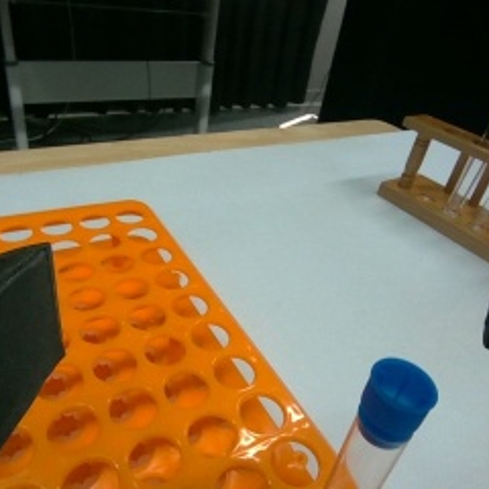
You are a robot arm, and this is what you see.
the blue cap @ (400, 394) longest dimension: 2.2 cm
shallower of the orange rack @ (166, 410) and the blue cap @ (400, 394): the blue cap
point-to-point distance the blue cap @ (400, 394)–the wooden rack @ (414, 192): 38.9 cm
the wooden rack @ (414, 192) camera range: 45.4 cm
